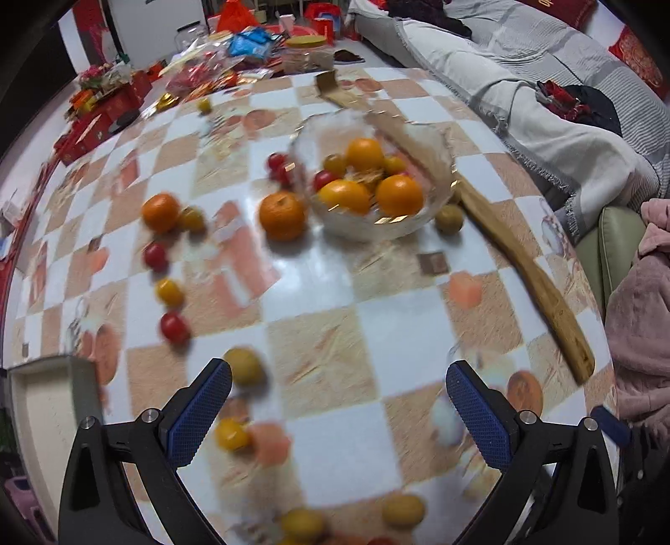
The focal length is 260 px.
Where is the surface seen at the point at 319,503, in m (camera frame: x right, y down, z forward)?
(-0.010, 0.115, 0.102)

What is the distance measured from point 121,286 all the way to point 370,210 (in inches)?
7.78

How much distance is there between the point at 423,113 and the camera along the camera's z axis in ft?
0.933

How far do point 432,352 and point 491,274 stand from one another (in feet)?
0.270

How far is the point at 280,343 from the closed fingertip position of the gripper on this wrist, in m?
0.034

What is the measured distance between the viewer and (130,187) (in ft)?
0.644

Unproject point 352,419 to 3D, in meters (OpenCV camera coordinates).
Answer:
(0.008, 0.070, 0.125)

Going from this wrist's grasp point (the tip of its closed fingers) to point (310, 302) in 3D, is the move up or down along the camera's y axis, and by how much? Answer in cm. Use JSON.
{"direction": "up", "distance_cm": 2.5}

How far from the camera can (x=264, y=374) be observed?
0.133 m

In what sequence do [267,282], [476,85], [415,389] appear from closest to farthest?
[415,389], [267,282], [476,85]

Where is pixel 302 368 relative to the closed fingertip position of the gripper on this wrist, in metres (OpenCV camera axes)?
(-0.019, 0.010, 0.005)

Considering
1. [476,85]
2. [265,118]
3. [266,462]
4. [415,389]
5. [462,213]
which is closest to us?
[266,462]

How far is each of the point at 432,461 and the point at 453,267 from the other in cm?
12.9

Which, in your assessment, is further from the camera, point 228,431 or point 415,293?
point 415,293

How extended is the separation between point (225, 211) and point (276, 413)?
14.9 centimetres

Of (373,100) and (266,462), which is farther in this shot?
(373,100)

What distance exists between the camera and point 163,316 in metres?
0.132

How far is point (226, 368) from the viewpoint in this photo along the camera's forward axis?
102mm

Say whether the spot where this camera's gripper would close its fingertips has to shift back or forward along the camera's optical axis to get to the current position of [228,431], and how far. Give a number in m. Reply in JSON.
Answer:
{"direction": "back", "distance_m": 0.019}

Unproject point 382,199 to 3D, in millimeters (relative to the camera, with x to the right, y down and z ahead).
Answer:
(31, -60, 169)

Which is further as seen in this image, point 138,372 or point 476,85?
point 476,85

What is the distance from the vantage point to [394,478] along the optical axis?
110mm

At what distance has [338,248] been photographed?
172 mm

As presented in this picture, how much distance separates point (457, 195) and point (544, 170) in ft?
2.504

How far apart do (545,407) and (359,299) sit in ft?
0.527

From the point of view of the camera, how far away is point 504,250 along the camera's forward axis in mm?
183

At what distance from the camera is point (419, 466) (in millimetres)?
113
